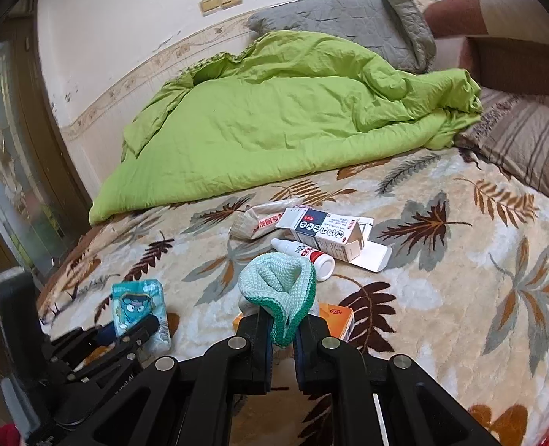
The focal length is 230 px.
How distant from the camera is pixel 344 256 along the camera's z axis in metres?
0.248

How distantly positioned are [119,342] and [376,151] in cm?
53.4

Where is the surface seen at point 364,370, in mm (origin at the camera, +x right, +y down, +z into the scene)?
(30, 48, 62)

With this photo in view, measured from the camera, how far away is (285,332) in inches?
3.57

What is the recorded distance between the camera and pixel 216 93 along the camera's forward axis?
64.8cm

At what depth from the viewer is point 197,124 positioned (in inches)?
23.79

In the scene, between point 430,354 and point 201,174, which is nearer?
point 430,354

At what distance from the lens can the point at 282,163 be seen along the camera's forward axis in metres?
0.507

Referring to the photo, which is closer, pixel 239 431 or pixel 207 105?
pixel 239 431

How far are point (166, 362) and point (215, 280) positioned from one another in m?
0.241

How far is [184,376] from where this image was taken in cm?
6.4

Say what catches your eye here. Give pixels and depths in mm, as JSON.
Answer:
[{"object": "green cuff", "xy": [278, 289], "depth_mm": 108}]

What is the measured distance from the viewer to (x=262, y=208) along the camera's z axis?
1.115ft

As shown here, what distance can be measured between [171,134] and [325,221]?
0.566 meters

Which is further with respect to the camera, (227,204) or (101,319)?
(227,204)

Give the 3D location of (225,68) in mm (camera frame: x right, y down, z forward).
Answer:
(-187, -590, 735)

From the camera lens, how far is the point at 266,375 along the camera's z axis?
0.068 meters

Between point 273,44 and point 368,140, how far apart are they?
47.9 cm
